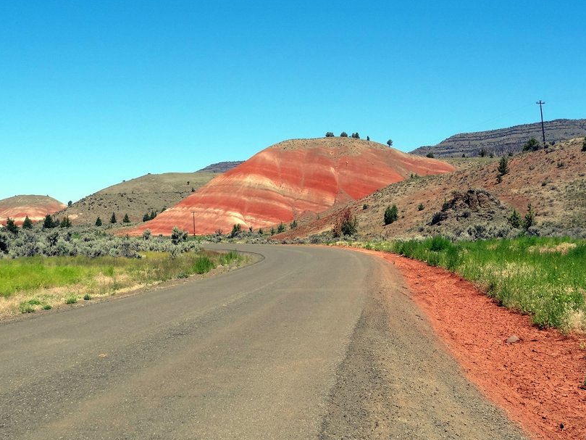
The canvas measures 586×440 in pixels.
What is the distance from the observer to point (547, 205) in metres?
16.9

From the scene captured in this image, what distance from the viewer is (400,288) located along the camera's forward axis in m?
16.2

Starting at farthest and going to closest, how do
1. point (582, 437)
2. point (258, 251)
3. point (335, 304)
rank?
point (258, 251) > point (335, 304) > point (582, 437)

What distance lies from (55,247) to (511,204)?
114 feet

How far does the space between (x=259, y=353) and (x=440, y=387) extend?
2.89 m

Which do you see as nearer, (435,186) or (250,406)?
(250,406)

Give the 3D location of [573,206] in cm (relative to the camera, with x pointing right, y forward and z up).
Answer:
(707, 1153, 33)

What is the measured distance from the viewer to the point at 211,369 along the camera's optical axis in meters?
6.68

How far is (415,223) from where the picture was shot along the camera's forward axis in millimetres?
56990

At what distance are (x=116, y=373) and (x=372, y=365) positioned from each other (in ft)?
12.0

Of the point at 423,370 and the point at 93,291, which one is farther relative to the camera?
the point at 93,291

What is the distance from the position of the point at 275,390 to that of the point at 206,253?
110 feet

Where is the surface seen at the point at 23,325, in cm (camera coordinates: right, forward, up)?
(-616, 1071, -242)

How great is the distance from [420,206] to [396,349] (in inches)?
2212

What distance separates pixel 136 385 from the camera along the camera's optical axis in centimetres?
598

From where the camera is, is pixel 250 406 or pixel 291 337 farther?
pixel 291 337

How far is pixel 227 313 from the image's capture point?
451 inches

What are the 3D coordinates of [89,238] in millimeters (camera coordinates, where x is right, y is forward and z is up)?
(-19430, 44461, -1798)

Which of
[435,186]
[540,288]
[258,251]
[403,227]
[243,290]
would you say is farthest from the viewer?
[435,186]

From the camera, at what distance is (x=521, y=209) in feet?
106

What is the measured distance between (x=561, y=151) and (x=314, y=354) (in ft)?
153

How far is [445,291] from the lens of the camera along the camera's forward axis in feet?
51.4

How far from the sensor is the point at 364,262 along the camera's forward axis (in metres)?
27.4
